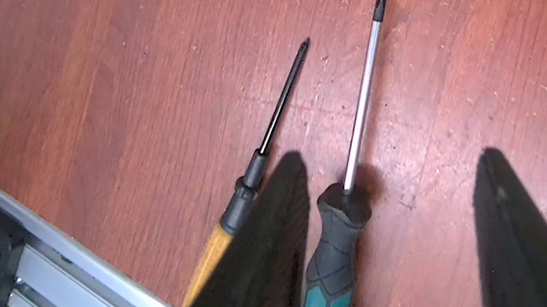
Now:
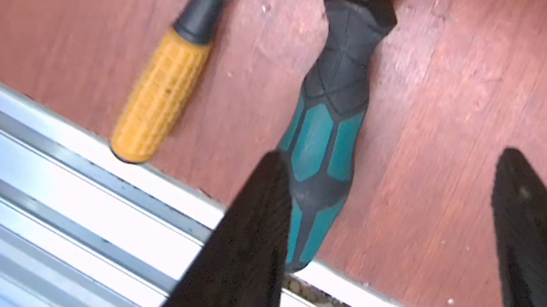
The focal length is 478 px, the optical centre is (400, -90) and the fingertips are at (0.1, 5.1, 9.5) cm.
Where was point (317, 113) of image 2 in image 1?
[314, 294]
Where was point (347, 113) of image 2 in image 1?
[336, 294]
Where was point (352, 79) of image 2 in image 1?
[338, 265]
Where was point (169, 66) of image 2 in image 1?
[216, 254]
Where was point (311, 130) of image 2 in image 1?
out of view
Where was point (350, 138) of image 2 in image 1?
out of view
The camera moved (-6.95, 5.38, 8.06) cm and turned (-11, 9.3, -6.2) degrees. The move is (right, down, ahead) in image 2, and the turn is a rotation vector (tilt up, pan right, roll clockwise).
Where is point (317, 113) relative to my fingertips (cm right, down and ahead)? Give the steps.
In image 1: (314, 294)
Lens distortion: small
With the camera's turn undone = (314, 294) rotated by (11, -9.3, 6.2) degrees = (213, 161)
Shift in x = 213 - 317 = -104 px
Pixels from centre = 213 - 400 = -187 px
Depth = (focal length * move right - pixels from centre * move ahead) / shift = (478 * (-6.95) - (-187) * 8.06) / (-104) = (-3322.1 - (-1507.22)) / (-104) = -1814.88 / (-104) = 17.5 cm
Right of the camera ~ -3.0 cm
Down from the camera ~ 6.9 cm
Offset = (right, down, depth) - fingertips = (-3.0, 6.9, 17.5) - (0.1, 5.1, 9.5) = (-3.1, 1.8, 8.0) cm
Between the fingers? no
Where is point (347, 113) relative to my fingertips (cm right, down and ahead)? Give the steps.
In image 1: (336, 294)
Lens distortion: small
With the camera's turn undone = (336, 294) rotated by (11, -9.3, 6.2) degrees = (234, 161)
Shift in x = 234 - 347 = -113 px
Pixels from centre = 234 - 400 = -166 px
Depth = (focal length * move right - pixels from centre * move ahead) / shift = (478 * (-6.95) - (-166) * 8.06) / (-113) = (-3322.1 - (-1337.96)) / (-113) = -1984.14 / (-113) = 17.6 cm
Right of the camera ~ -1.9 cm
Down from the camera ~ 7.0 cm
Offset = (right, down, depth) - fingertips = (-1.9, 7.0, 17.6) - (0.1, 5.1, 9.5) = (-2.0, 1.9, 8.1) cm
Between the fingers? no
